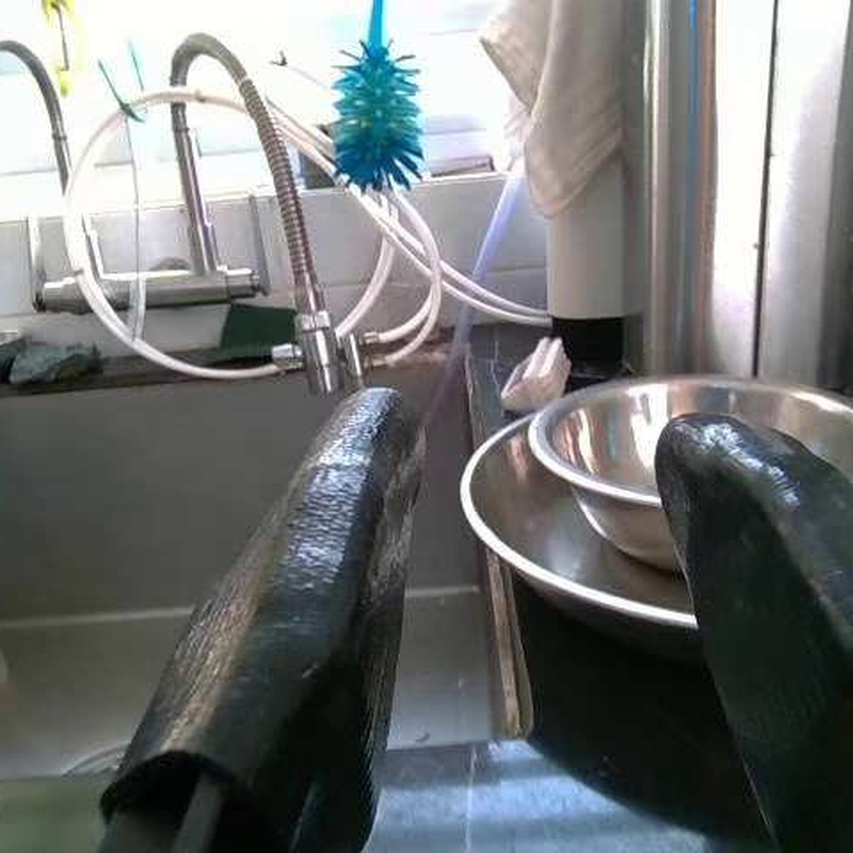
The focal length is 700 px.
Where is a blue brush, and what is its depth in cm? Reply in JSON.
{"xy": [377, 125], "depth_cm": 43.1}
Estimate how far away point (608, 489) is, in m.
0.225
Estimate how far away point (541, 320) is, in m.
0.532
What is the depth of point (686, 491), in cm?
9.0
